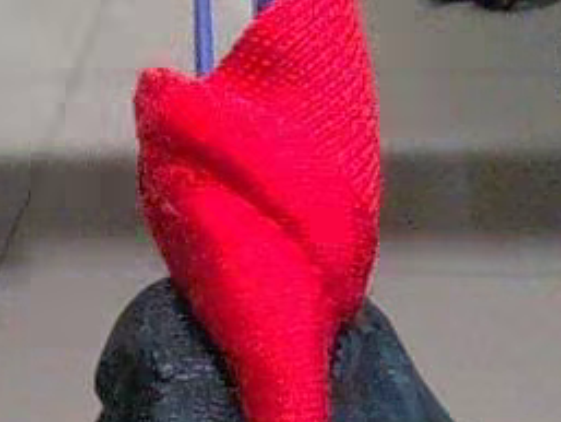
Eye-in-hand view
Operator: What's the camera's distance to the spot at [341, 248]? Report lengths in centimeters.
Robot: 7.2 cm
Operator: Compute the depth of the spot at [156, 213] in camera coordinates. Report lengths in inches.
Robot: 2.9 in
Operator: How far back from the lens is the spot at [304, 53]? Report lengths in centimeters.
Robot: 7.7 cm
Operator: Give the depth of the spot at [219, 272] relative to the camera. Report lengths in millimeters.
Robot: 69 mm
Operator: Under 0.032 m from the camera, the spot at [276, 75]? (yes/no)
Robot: no
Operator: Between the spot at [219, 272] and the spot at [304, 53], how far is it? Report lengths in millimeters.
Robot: 21 mm
